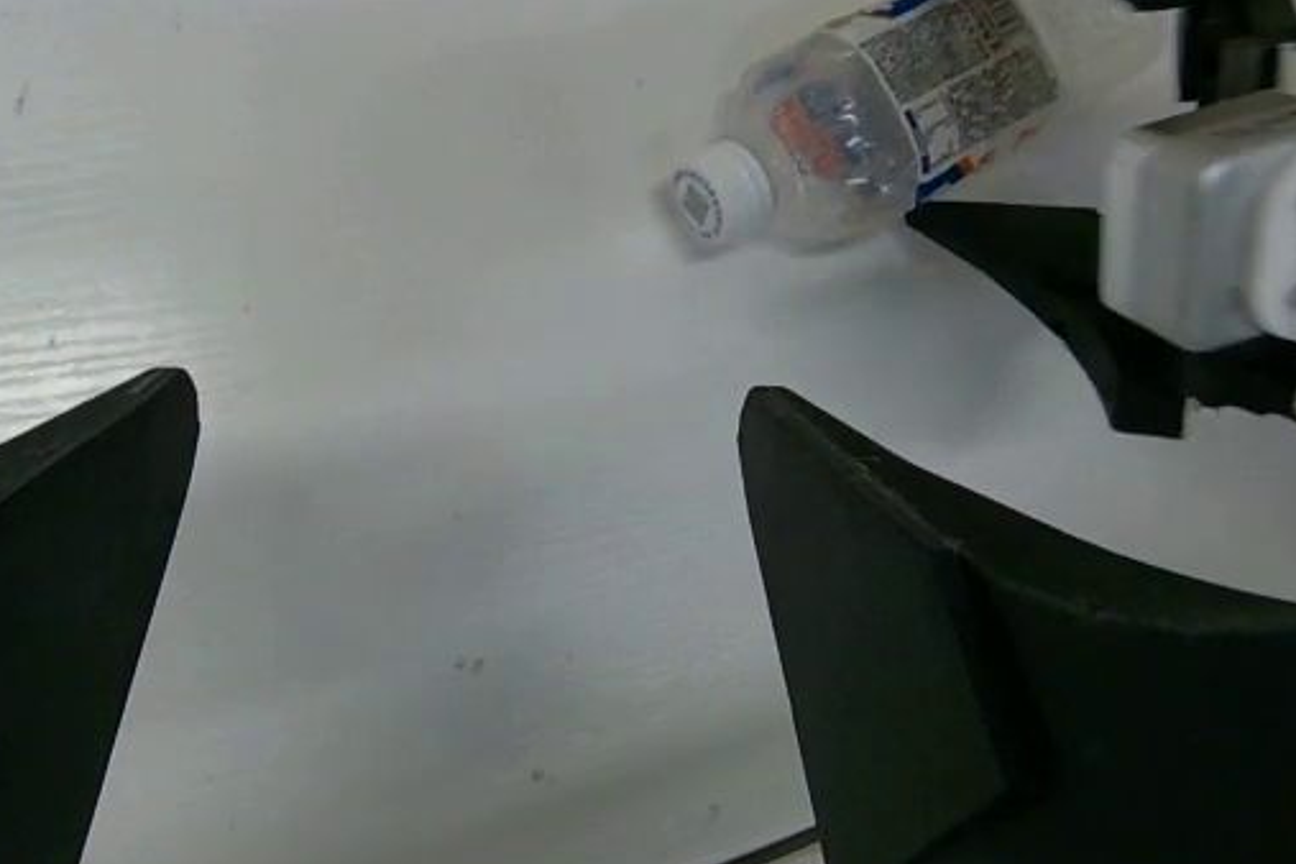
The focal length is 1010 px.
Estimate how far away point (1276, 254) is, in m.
0.18
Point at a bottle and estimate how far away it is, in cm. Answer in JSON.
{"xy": [908, 93], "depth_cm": 30.8}
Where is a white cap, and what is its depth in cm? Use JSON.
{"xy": [722, 195], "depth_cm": 30.4}
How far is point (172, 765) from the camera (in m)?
0.27
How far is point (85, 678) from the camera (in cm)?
11.3
